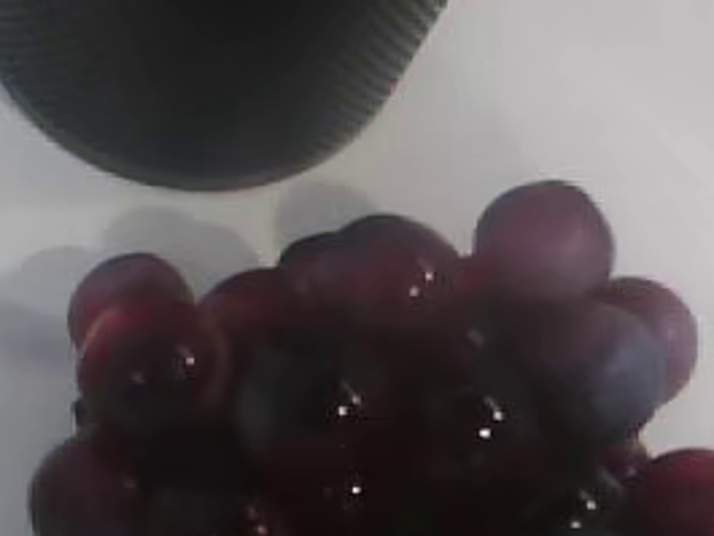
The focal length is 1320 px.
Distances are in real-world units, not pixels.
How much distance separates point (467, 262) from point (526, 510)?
3.5 centimetres

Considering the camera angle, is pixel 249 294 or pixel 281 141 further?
pixel 281 141

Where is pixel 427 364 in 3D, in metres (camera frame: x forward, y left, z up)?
(0.154, -0.008, -0.011)

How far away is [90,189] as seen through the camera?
21.5 cm

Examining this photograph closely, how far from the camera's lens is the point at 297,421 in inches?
5.75

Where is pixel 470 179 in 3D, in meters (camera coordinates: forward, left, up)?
(0.232, -0.019, 0.015)

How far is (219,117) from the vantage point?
19.5 cm

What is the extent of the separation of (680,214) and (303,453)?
0.380ft

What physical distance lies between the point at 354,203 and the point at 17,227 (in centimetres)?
5.7

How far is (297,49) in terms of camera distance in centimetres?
17.7

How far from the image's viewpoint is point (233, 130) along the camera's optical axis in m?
0.200

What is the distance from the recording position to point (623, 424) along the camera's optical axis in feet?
0.525

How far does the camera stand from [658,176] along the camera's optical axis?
0.241 m

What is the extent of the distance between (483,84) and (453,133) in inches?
0.44

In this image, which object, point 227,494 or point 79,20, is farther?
point 79,20

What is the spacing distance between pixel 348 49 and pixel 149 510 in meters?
0.072

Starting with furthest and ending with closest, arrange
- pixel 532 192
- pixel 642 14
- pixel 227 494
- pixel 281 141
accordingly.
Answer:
pixel 642 14 → pixel 281 141 → pixel 532 192 → pixel 227 494

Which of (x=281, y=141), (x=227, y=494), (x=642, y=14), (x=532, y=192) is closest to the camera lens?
(x=227, y=494)

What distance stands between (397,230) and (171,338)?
31 mm

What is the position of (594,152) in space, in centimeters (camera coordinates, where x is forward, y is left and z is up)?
(23.9, -4.1, 2.0)

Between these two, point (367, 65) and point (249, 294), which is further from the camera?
point (367, 65)

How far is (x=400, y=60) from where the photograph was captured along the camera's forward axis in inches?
8.27

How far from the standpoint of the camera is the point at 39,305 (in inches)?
8.14
